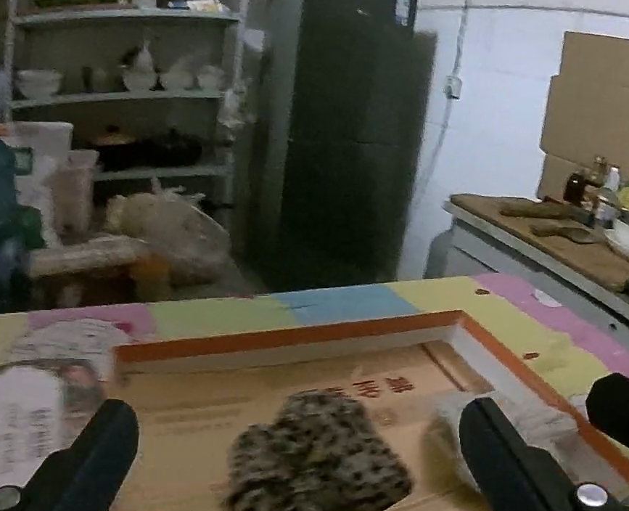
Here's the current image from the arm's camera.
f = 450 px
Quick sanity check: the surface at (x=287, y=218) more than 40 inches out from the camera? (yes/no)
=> Yes.
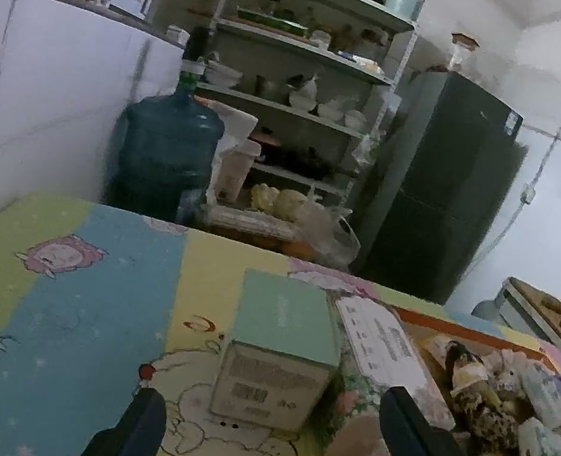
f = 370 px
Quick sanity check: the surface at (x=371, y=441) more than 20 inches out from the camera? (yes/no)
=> No.
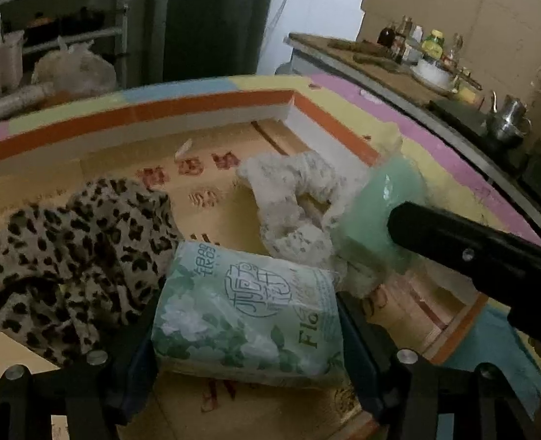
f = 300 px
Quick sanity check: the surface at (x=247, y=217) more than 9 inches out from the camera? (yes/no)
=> No.
